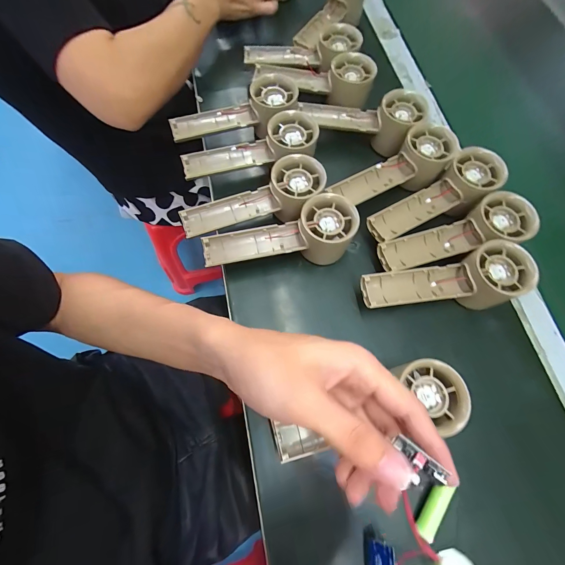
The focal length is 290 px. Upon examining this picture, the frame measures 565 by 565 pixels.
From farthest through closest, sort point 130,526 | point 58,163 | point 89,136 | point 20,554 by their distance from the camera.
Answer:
1. point 58,163
2. point 89,136
3. point 130,526
4. point 20,554

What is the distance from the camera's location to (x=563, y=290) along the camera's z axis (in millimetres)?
458

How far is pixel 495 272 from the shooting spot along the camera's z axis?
0.28 meters

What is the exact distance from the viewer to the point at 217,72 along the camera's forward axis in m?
0.45

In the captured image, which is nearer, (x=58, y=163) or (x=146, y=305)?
(x=146, y=305)

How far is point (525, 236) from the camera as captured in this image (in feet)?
0.96

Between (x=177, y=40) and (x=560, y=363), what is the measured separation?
1.845 ft

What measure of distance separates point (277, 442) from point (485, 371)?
0.792 ft

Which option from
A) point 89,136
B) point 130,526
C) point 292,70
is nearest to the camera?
point 130,526

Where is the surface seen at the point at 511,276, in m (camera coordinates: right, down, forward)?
(0.222, -0.006, 0.283)

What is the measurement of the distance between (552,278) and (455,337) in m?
0.30

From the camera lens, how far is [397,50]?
475 mm

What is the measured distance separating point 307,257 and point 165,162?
0.42 metres

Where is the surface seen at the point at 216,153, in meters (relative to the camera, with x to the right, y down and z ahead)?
(-0.078, -0.151, 0.344)

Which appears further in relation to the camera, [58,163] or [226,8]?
[58,163]

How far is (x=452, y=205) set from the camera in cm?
33.0

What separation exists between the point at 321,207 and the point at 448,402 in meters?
0.21

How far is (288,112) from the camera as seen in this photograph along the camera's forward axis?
0.34m

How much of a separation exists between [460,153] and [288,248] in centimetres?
22.0

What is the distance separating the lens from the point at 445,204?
0.33m

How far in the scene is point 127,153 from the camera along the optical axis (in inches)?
21.72

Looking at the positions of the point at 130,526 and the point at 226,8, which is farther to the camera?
the point at 226,8

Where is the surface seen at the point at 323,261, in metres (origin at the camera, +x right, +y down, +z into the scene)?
(0.045, -0.023, 0.325)
